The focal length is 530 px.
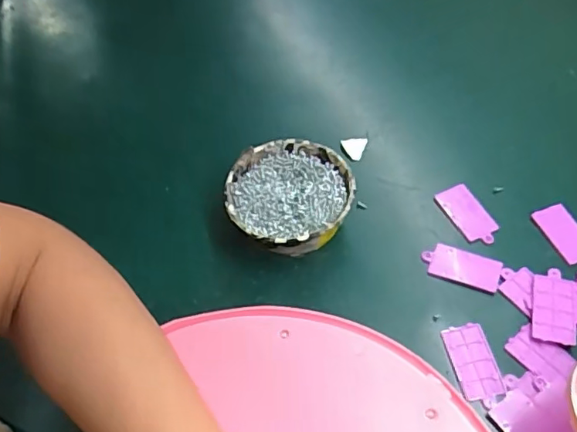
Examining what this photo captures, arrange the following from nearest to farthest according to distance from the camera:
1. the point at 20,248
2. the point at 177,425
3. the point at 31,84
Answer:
the point at 177,425
the point at 20,248
the point at 31,84

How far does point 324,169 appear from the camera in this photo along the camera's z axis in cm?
50.4

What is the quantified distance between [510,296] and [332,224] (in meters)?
0.164

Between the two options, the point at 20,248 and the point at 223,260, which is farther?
the point at 223,260

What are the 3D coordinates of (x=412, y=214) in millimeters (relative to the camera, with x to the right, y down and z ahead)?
(121, 0, 518)

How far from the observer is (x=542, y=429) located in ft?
1.246

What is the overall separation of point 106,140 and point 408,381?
0.433 meters

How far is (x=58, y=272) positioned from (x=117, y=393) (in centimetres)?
7.8

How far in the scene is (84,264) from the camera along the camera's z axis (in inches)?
12.33

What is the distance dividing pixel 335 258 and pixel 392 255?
0.052m

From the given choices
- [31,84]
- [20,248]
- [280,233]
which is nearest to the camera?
[20,248]

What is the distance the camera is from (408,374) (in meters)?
0.342

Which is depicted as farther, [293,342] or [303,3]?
[303,3]

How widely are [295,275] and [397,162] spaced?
17.8 centimetres

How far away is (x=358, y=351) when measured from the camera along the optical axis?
354 millimetres

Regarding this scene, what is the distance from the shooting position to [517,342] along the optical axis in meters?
0.424

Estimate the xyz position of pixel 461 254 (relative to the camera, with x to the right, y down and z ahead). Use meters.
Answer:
(0.156, 0.036, 0.475)

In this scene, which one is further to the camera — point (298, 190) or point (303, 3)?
point (303, 3)

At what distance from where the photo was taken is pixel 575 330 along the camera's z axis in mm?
422

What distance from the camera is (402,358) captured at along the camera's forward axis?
35.0cm

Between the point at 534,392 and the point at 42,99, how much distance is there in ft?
1.960

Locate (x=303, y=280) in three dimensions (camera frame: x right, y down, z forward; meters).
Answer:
(0.014, 0.058, 0.469)

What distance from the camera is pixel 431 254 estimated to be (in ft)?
1.568
